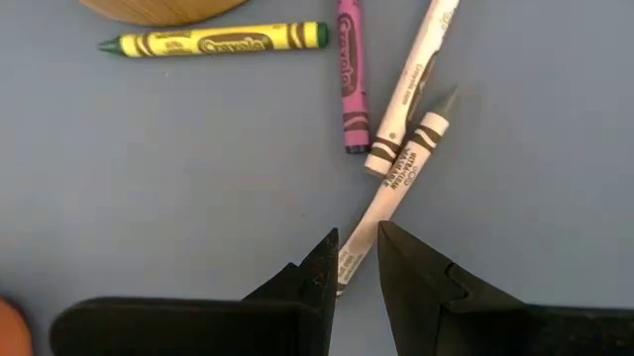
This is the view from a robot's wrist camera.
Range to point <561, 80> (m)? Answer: 0.107
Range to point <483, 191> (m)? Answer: 0.111
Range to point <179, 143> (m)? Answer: 0.127
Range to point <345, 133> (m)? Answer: 0.112
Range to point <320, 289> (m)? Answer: 0.062
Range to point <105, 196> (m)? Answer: 0.132
